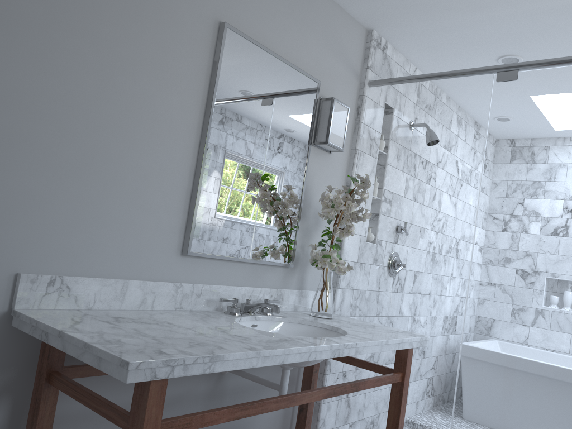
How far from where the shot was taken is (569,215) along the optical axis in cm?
616

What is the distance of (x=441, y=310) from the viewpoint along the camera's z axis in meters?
5.78

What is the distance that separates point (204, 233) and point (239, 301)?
39 centimetres

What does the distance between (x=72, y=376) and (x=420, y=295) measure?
4658 mm

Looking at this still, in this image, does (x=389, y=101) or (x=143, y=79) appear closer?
(x=143, y=79)

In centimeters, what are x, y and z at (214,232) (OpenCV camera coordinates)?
(-30, 7, 209)

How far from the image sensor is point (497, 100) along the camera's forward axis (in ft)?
22.0

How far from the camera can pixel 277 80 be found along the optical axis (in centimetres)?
233

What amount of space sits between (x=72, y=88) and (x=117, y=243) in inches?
21.4

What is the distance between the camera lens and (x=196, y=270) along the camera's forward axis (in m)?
2.06

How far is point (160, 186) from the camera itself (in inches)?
74.5

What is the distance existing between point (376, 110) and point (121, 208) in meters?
5.50

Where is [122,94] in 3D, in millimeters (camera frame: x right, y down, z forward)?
(-576, -423, 1747)

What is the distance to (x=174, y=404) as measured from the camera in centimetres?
201

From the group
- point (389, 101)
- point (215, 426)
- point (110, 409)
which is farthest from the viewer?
point (389, 101)

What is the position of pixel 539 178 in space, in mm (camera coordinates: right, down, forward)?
(3395, -483, 6640)

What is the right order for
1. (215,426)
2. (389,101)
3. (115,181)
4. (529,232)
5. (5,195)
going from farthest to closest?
(389,101) → (529,232) → (215,426) → (115,181) → (5,195)

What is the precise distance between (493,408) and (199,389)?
3.95 m

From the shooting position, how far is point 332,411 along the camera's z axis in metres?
5.07

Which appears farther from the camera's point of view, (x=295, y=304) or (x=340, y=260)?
(x=295, y=304)

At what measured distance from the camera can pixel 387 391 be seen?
5.18m

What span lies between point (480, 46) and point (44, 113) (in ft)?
8.07

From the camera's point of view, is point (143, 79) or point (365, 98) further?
point (365, 98)
